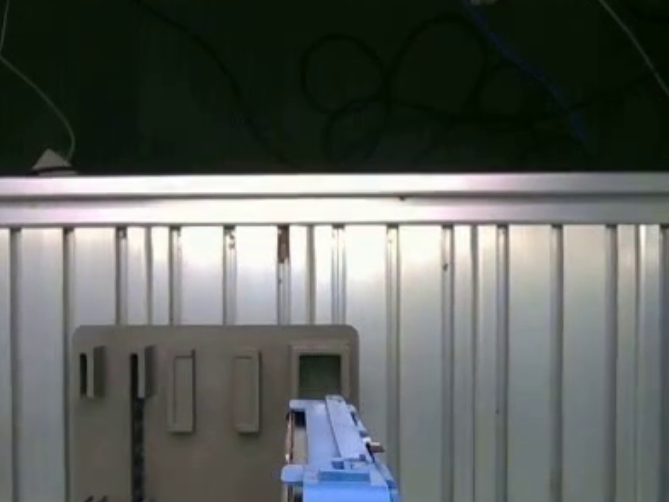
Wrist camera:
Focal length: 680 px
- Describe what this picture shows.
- A blue gripper reaches over a grey-brown fixture plate with slots and raised blocks, lying on a grooved silver metal table, with loose cables in the dark area beyond.
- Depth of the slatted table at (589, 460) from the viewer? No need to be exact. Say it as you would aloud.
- Four hundred ninety-one millimetres
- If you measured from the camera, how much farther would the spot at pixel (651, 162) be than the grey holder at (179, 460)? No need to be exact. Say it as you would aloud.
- Nine hundred eight millimetres
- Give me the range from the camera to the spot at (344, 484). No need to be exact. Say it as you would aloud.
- One hundred thirty-seven millimetres
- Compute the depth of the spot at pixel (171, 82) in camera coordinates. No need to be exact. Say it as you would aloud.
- One thousand three hundred sixty-one millimetres
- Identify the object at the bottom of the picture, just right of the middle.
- It is a blue robot gripper.
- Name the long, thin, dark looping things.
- Black cables
